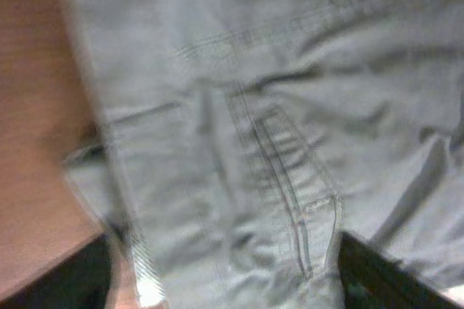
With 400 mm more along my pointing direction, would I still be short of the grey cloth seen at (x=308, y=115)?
nope
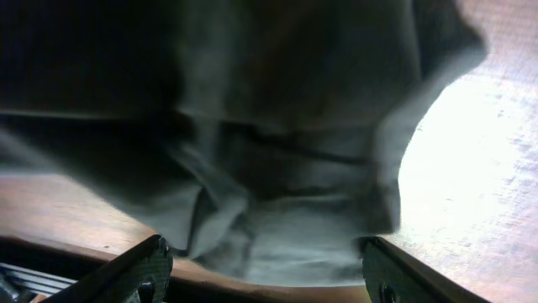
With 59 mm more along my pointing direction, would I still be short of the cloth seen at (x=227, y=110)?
nope
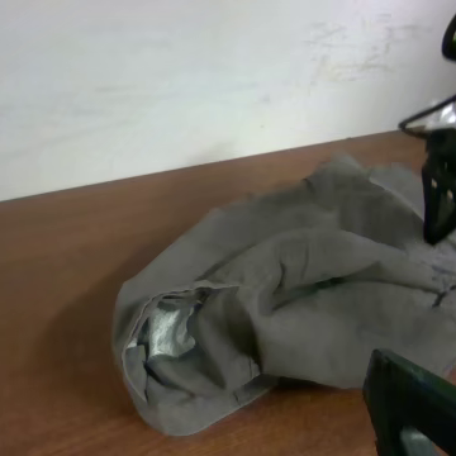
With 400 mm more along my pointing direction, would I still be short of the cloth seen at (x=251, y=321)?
nope
